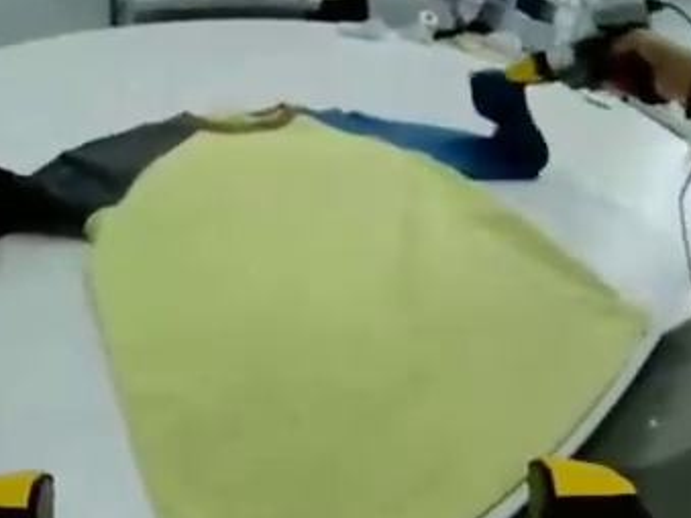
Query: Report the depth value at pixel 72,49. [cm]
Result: 66.8
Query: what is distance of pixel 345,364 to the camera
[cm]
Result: 22.0
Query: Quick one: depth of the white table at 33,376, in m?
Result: 0.168
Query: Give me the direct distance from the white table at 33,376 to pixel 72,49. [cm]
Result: 79.4
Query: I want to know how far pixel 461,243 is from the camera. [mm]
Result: 332
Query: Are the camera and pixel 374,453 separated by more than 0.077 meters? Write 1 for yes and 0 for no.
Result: 1
